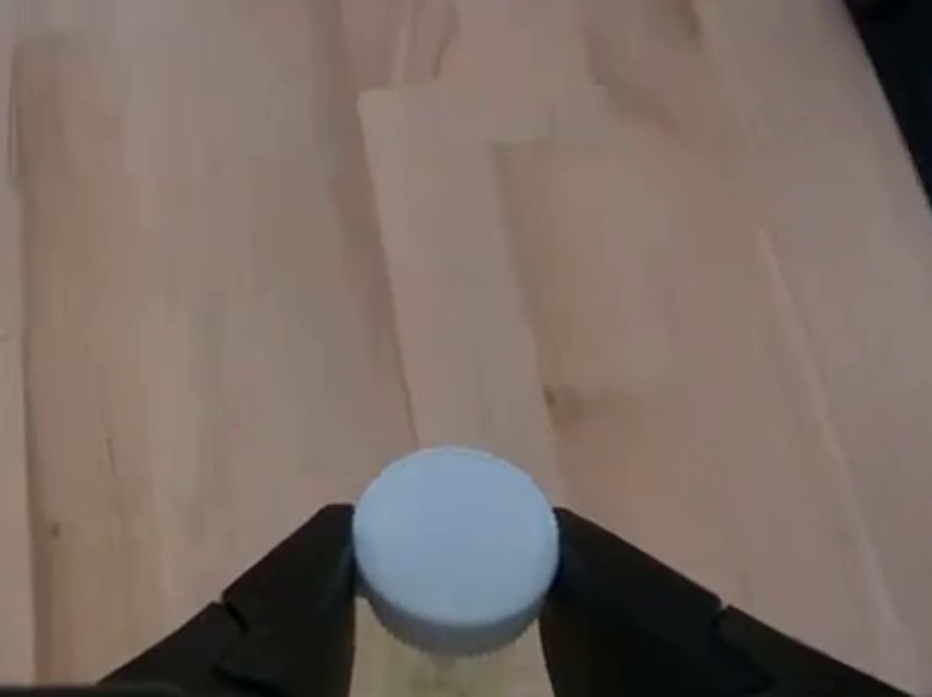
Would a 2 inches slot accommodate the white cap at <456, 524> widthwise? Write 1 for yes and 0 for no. 1
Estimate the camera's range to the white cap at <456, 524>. ~96 millimeters
